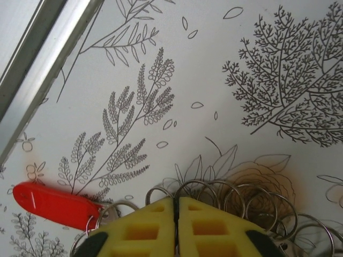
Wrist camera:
What does the red tag located at (x=51, y=203) measure lengthwise, in centimeters? Write numbers in words.
Five centimetres

